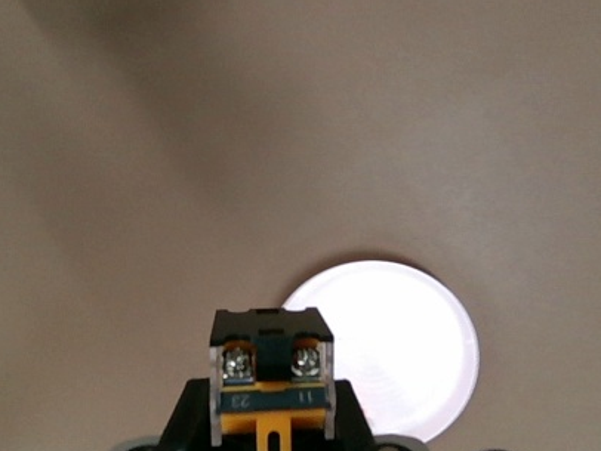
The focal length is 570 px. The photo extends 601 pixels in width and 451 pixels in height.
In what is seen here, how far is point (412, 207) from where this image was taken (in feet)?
1.639

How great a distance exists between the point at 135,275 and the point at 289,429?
1.395ft

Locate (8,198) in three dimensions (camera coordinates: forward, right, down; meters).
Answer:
(0.522, -0.266, -0.025)

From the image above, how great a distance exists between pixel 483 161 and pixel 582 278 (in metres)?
0.138

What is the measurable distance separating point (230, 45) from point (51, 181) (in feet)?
0.665

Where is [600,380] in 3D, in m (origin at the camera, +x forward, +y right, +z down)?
(0.520, 0.273, 0.141)

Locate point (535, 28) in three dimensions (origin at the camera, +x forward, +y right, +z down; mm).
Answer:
(461, 194, -163)

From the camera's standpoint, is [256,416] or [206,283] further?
[206,283]

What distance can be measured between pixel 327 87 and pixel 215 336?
37.5cm

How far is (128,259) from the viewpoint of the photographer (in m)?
0.526

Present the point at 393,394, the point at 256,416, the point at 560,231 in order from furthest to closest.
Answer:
the point at 393,394 > the point at 560,231 > the point at 256,416

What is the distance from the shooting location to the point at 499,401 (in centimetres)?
53.1

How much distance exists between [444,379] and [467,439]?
0.068 meters

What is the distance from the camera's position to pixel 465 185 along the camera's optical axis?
19.38 inches

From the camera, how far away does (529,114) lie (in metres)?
0.476

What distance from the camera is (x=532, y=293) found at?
508 millimetres

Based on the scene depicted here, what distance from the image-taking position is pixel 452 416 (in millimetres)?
524

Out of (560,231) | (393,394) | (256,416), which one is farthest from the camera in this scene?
(393,394)

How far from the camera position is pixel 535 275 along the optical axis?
0.504 meters

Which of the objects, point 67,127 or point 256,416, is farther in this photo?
point 67,127

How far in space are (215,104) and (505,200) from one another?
0.867 feet

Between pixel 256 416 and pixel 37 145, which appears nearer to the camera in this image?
pixel 256 416

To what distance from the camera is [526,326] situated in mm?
515
